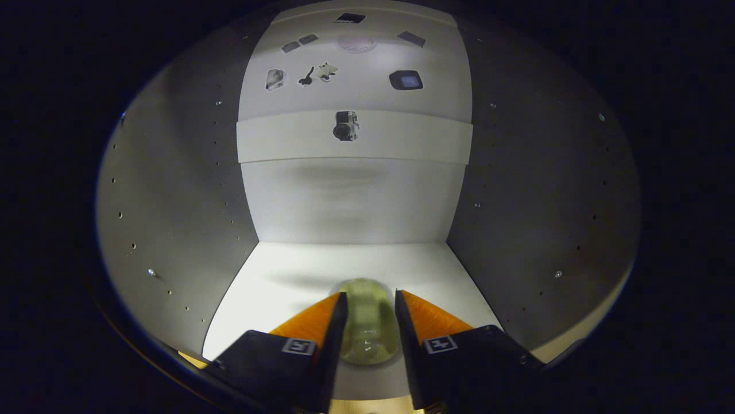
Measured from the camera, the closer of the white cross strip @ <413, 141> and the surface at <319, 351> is the surface at <319, 351>.
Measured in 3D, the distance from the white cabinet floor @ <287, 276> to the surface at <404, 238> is 8 inches.
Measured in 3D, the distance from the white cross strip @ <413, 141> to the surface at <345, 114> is 4 inches.
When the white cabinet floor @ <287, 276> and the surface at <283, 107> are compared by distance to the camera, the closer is the surface at <283, 107>.
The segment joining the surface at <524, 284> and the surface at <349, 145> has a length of 11 inches.
